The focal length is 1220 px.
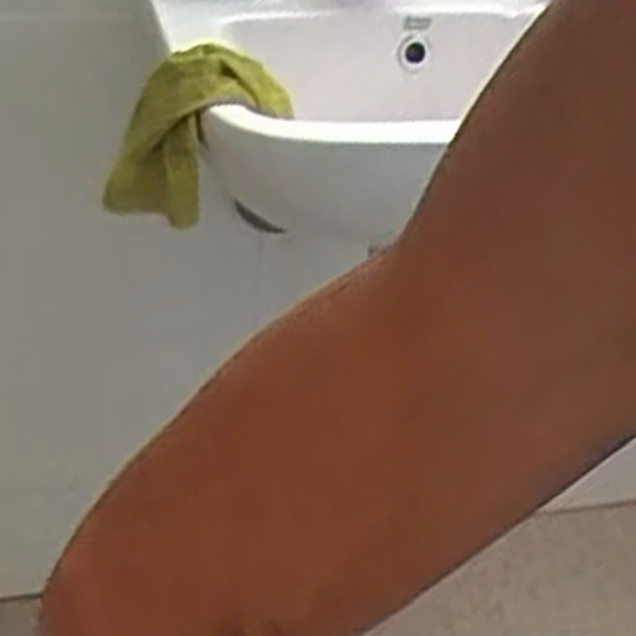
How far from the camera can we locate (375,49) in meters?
1.115

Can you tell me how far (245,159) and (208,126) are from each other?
4.3cm

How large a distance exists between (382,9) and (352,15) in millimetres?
32

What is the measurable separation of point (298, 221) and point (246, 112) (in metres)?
0.131

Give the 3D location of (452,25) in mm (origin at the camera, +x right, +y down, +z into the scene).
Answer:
(124, -270, 1143)

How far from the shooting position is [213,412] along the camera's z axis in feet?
1.074

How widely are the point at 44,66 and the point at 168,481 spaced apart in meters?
1.059

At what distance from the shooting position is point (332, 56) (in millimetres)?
1092

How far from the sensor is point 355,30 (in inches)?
44.12

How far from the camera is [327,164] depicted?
956 mm

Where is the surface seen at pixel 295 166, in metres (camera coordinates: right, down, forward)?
(-0.018, -0.117, 0.945)

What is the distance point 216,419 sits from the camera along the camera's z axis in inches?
12.80

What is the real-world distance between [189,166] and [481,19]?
39.0cm

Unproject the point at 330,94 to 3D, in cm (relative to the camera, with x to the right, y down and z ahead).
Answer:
(1.1, -19.6, 107.6)

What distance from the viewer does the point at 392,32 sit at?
113.2cm

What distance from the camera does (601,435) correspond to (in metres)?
0.280

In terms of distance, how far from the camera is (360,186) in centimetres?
98.8
